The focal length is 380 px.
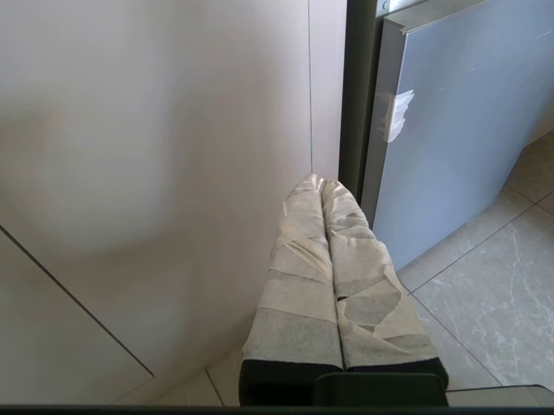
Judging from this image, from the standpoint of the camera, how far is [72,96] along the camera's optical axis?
0.400 metres

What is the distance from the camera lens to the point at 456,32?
0.577 metres

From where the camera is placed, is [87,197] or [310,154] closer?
[87,197]

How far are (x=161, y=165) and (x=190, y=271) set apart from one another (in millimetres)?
255

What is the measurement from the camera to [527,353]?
3.208 ft

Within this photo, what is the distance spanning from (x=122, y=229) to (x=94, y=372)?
36.5cm

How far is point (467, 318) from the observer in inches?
41.45

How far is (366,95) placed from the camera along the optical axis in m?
0.640

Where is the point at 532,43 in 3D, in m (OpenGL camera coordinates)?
(0.505, 0.325, -0.732)

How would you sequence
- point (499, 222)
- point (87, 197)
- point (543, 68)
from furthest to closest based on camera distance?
point (499, 222) > point (543, 68) > point (87, 197)

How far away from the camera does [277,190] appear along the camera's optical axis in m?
0.705

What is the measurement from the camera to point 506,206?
129.1 cm

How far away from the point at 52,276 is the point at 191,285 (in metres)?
0.258

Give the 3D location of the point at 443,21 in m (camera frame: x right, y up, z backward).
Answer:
(0.243, 0.272, -0.545)

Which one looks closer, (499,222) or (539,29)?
(539,29)

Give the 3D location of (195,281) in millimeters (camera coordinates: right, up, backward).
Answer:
(-158, -143, -735)

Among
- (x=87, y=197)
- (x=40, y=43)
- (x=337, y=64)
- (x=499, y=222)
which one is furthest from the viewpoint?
(x=499, y=222)

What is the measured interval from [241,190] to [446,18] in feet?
1.344

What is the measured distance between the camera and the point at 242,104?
0.536 m

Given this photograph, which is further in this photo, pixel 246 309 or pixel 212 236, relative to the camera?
pixel 246 309

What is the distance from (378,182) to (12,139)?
1.914ft

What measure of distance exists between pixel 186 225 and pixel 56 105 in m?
0.273

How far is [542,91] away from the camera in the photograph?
0.904 meters
